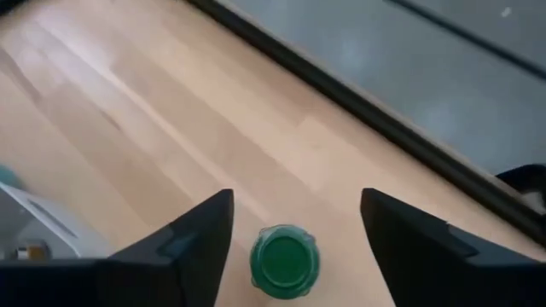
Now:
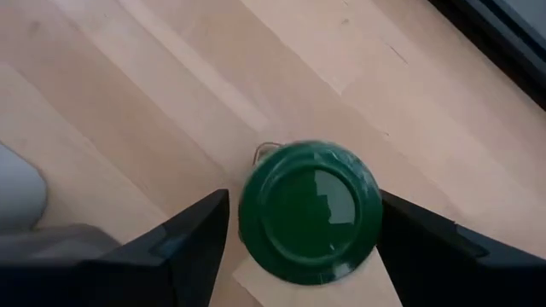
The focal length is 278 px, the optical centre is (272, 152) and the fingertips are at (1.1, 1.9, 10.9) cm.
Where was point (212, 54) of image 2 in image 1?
[234, 171]
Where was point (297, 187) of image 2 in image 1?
[277, 247]
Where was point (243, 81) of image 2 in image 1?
[253, 188]
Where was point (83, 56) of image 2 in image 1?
[154, 178]
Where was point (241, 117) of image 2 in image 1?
[252, 211]
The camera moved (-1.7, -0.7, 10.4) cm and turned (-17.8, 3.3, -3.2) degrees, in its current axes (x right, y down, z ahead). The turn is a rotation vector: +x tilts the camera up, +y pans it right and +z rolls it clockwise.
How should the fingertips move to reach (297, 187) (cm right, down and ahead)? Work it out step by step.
Match in image 1: (277, 247)
Lens distortion: small
Corrected for the turn = (277, 247) rotated by (17.8, -3.3, 3.2) degrees = (258, 157)
Parallax in x = 258 - 297 = -39 px
Pixels from centre = 258 - 272 = -14 px
Depth = (focal length * move right - pixels from centre * move ahead) / parallax = (278 * (-1.7) - (-14) * 10.4) / (-39) = (-472.6 - (-145.6)) / (-39) = -327 / (-39) = 8.4 cm
Right of the camera = (x - centre x) * depth / focal length = (297 - 272) * 8.4 / 278 = 0.8 cm
Down from the camera = (y - centre y) * depth / focal length = (187 - 152) * 8.4 / 278 = 1.1 cm
From the fingertips = (right, down, depth) - fingertips = (0.8, 1.1, 8.4) - (1.1, 1.9, 10.9) = (-0.3, -0.8, -2.5) cm
Would the fingertips close on that exact spot? maybe
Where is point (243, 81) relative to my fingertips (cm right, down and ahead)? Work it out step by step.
Match in image 1: (253, 188)
Lens distortion: small
Corrected for the turn = (253, 188) rotated by (17.8, -3.3, 3.2) degrees = (237, 99)
Parallax in y = 99 - 81 = 18 px
Pixels from centre = 99 - 152 = -53 px
Depth = (focal length * move down - pixels from centre * move ahead) / parallax = (278 * (-0.7) - (-53) * 10.4) / 18 = (-194.6 - (-551.2)) / 18 = 356.6 / 18 = 19.8 cm
Right of the camera = (x - centre x) * depth / focal length = (243 - 272) * 19.8 / 278 = -2.1 cm
Down from the camera = (y - centre y) * depth / focal length = (81 - 152) * 19.8 / 278 = -5.1 cm
From the fingertips = (right, down, depth) - fingertips = (-2.1, -5.1, 19.8) - (1.1, 1.9, 10.9) = (-3.2, -7.0, 8.9) cm
Would the fingertips close on that exact spot? no
